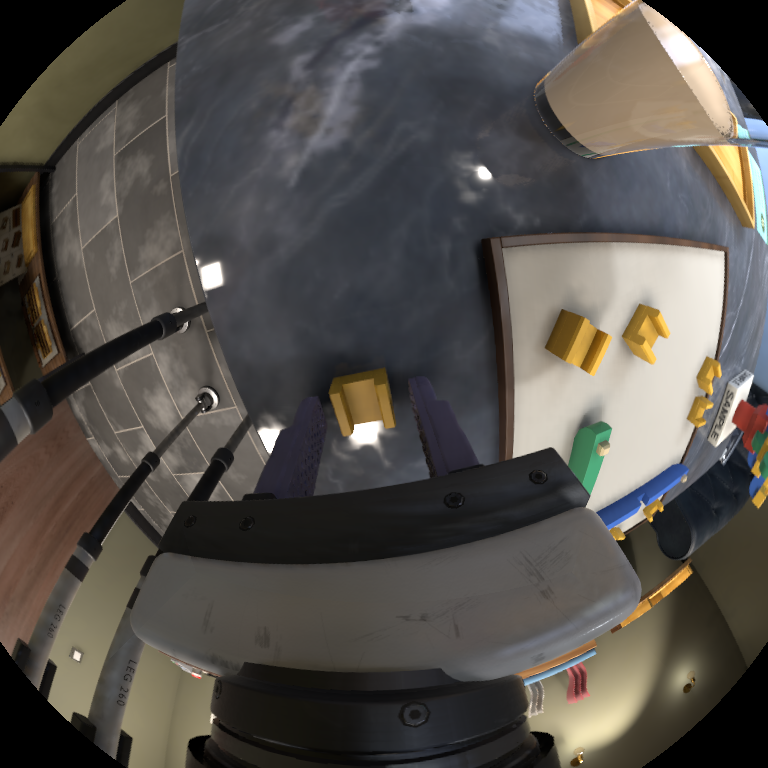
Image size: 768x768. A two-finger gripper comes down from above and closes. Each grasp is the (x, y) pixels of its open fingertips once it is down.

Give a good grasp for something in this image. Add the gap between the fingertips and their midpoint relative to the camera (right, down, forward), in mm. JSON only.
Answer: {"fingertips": [[622, 359], [656, 306]], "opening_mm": 53, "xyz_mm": [183, -37, 136]}

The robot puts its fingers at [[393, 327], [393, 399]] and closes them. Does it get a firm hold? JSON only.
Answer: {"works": false, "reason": "finger_hits_object"}

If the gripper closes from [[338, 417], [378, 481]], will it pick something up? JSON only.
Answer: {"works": false, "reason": "finger_hits_object"}

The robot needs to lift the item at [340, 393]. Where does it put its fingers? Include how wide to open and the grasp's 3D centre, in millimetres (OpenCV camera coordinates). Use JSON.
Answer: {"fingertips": [[320, 404], [410, 387]], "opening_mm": 52, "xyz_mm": [-11, 7, 156]}

